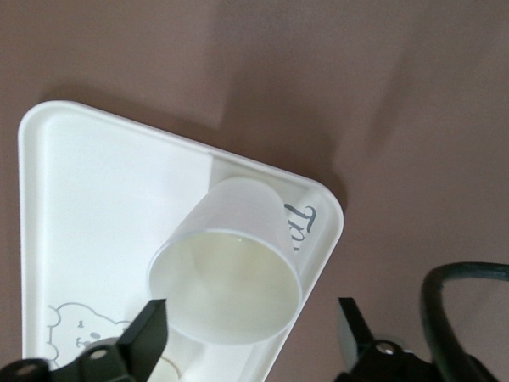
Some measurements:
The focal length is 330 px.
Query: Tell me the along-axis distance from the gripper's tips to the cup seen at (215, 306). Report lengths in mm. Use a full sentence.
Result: Ignoring sideways offset, the cup seen at (215, 306) is ahead of the fingertips along the gripper's pointing direction by 25 millimeters.
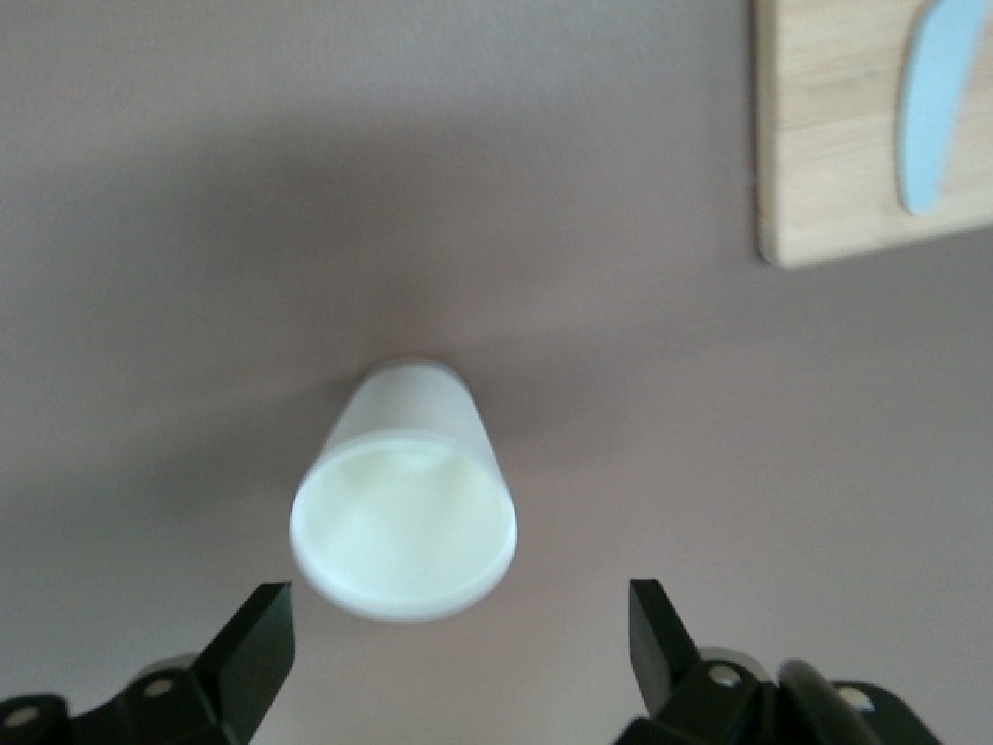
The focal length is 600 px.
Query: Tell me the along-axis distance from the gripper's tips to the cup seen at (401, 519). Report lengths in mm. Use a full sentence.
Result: Ignoring sideways offset, the cup seen at (401, 519) is ahead of the fingertips along the gripper's pointing direction by 94 millimeters.
